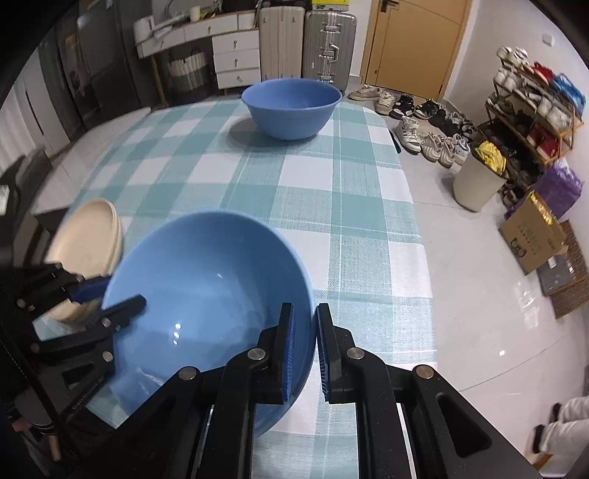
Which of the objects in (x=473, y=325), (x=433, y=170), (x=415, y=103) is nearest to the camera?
(x=473, y=325)

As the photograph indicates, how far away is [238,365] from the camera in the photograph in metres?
0.07

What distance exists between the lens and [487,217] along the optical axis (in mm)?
905

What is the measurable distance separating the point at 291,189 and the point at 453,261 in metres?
0.78

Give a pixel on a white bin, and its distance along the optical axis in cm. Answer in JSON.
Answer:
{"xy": [475, 184], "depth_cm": 78.5}

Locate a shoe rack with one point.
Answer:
[534,107]

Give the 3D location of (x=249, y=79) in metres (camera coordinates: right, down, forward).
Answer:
(-0.413, -1.294, 1.252)

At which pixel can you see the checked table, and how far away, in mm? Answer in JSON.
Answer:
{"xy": [295, 202], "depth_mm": 287}

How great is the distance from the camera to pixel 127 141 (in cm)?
38.2

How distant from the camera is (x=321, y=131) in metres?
0.38

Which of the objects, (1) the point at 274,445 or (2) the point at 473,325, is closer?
(1) the point at 274,445

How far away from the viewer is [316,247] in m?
0.26

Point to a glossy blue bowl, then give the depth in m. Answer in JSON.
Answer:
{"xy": [206, 280], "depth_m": 0.190}

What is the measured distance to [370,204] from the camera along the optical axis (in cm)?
29.3

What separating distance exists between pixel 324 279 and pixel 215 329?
0.400 feet

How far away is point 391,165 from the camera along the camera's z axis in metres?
0.34

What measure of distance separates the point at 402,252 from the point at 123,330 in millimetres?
301

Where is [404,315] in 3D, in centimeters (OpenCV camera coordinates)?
(10.7, 6.4, 22.1)

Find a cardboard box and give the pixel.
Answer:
(534, 240)

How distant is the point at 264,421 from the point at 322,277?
163 millimetres

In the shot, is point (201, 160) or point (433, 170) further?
point (433, 170)

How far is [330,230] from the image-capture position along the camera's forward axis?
0.27 meters
